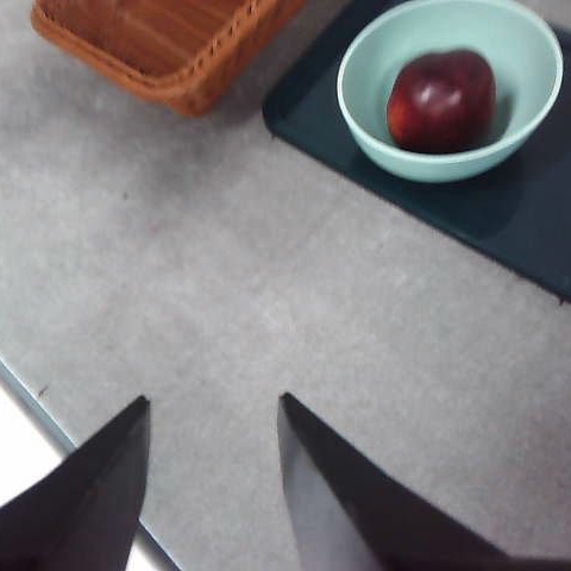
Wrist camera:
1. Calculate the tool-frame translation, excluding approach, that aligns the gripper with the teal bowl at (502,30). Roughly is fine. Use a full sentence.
The in-plane displacement from the gripper axis to the teal bowl at (502,30) amounts to 18 centimeters to the right and 10 centimeters up.
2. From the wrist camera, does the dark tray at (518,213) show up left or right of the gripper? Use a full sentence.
The dark tray at (518,213) lies to the gripper's right.
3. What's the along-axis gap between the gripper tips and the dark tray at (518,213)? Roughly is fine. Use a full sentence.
For the fingertips to be even with the dark tray at (518,213), the arm must advance 21 centimeters.
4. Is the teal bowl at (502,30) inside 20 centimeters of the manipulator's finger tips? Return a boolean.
False
